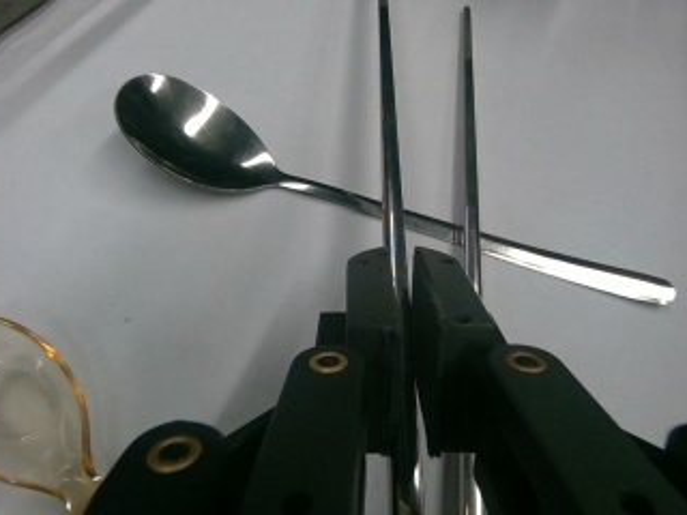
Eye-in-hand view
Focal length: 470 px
For the spot at pixel (501,361) and the spot at pixel (5,228), which is farther from the camera? Answer in a sentence.
The spot at pixel (5,228) is deeper.
Kindly provide the distance between the spot at pixel (664,327) and the spot at pixel (338,305). Tell me briefly.
0.104 m or so.
Report the point-to-point distance between the steel spoon at (185,134) and the spot at pixel (82,121). Tell me briefly.
~0.045 m
Which object lies further away from the lens, the spot at pixel (338,305) or the spot at pixel (82,121)? Answer in a sentence.
That would be the spot at pixel (82,121).
what depth is the steel spoon at (185,134) at
Answer in a sentence.
That's 0.144 m.
For this image, is the spot at pixel (662,299) less than 0.36 m away from the camera? (yes/no)
yes
I'd like the distance from the camera to the spot at pixel (301,329). Answer in a sentence.
The depth is 0.133 m.
Say whether the spot at pixel (664,327) is located less than 0.27 m from the camera that shot this. (yes/no)
yes
